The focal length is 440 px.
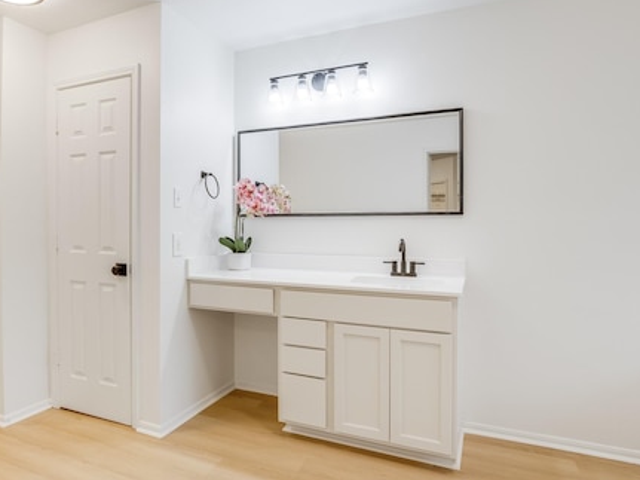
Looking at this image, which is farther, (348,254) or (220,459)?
(348,254)

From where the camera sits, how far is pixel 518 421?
8.54 feet

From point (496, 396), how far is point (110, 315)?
227 centimetres

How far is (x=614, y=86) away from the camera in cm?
243

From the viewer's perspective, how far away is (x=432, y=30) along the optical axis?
8.79 ft

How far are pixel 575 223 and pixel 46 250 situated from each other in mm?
3086

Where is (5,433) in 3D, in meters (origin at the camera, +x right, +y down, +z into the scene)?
(-1.78, 1.09, 2.32)

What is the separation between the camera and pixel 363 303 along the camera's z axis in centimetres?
227

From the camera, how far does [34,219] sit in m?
2.58

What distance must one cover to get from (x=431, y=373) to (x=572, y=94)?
1638 mm

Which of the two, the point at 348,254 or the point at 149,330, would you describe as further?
the point at 348,254

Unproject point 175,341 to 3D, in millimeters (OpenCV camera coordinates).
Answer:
(-861, 598, 2542)

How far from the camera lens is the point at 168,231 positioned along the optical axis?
245 cm

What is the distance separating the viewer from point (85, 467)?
2054mm

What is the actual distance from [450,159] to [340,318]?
114 cm

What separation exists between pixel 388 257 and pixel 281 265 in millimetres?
717

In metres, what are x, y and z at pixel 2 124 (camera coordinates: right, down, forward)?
(-1.87, -0.68, 2.37)

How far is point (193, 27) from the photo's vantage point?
2642 millimetres

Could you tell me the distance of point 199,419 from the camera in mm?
2645

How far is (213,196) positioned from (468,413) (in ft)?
6.66

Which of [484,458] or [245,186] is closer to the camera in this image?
[484,458]
